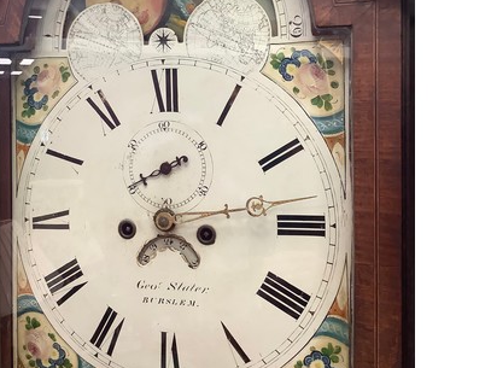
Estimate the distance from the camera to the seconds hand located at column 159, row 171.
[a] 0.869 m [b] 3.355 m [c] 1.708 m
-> [a] 0.869 m
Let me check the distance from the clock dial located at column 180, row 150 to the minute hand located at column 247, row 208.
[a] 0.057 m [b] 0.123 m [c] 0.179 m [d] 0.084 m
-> [d] 0.084 m
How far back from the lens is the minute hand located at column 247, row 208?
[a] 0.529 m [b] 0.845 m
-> [b] 0.845 m
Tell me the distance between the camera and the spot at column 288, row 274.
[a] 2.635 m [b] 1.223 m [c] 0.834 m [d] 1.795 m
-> [c] 0.834 m
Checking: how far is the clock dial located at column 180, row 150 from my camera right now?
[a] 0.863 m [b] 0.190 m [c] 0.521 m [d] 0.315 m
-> [a] 0.863 m
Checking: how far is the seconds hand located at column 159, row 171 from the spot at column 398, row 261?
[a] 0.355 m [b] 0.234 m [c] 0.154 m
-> [b] 0.234 m
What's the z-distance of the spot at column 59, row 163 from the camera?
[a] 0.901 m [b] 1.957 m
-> [a] 0.901 m
